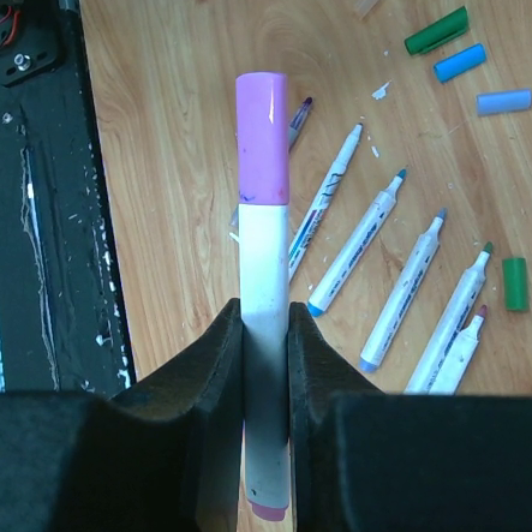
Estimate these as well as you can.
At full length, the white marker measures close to 11.8 centimeters.
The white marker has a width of 1.2 centimeters.
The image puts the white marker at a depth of 11.4 centimeters.
